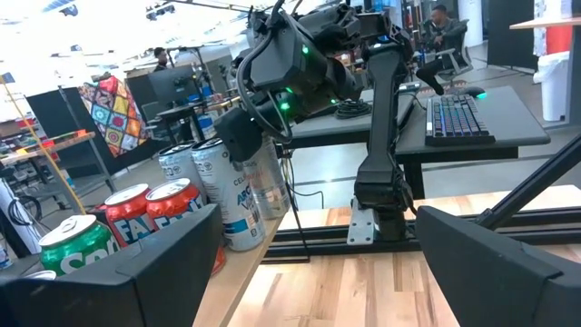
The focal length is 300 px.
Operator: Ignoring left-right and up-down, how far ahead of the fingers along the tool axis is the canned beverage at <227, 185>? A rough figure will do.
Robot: 10 inches
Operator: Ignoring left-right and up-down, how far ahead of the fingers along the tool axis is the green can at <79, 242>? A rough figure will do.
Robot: 6 inches
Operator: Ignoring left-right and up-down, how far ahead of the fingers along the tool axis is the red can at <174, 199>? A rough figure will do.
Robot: 8 inches
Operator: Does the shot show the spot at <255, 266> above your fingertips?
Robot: no
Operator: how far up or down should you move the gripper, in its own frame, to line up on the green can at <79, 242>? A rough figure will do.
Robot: 5 inches down
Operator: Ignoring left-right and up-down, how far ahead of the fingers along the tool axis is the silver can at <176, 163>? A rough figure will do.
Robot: 10 inches
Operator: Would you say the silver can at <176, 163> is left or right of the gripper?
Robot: left
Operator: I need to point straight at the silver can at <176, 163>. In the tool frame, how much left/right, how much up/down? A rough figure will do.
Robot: 6 inches left, then 3 inches down
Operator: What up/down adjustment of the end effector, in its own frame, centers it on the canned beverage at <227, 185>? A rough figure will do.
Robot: 4 inches down
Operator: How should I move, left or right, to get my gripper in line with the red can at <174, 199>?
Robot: left
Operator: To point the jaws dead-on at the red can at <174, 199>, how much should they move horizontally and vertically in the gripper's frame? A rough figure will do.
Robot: 6 inches left, then 4 inches down
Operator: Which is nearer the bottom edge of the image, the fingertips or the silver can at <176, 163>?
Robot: the fingertips
